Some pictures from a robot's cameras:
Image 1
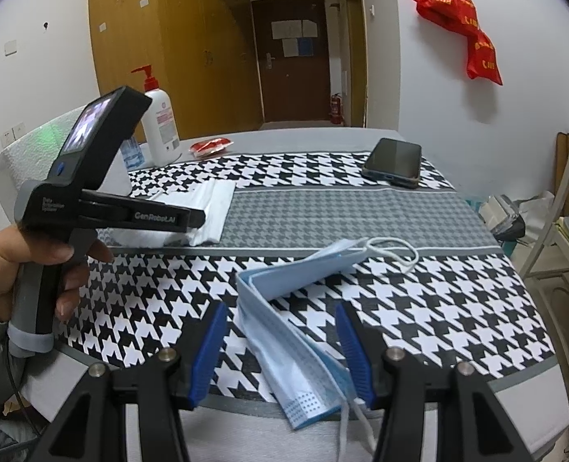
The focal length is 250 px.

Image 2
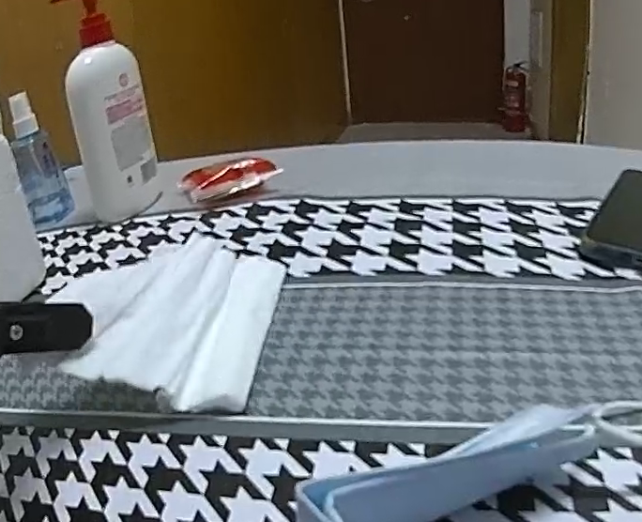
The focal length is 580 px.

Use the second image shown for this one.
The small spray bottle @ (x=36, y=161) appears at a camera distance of 49 cm.
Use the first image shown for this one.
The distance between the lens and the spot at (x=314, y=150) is 40 cm.
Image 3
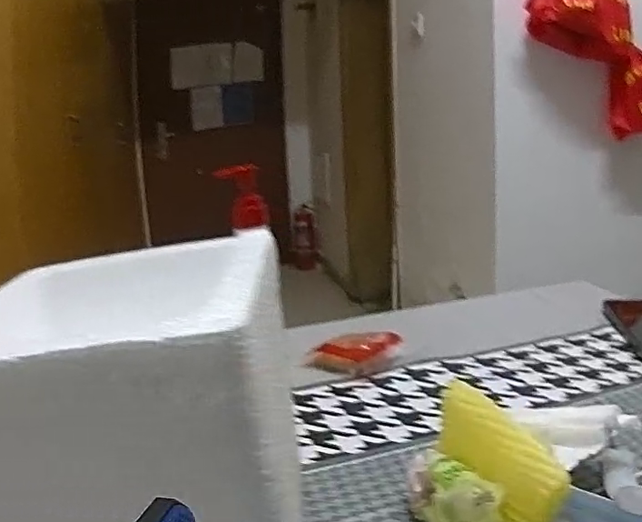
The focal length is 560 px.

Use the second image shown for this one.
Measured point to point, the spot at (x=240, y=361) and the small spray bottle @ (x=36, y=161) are 37 cm apart.
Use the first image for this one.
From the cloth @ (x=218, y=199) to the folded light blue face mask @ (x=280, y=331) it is 20 cm.
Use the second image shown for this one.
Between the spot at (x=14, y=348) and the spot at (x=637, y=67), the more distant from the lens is the spot at (x=637, y=67).
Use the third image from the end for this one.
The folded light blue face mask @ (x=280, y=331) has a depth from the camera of 12 cm.
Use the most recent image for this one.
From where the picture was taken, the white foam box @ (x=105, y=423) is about 20 cm away.
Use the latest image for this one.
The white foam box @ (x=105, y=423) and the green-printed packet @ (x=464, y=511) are 18 cm apart.
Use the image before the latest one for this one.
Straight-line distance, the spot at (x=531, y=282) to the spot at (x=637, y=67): 132 cm.
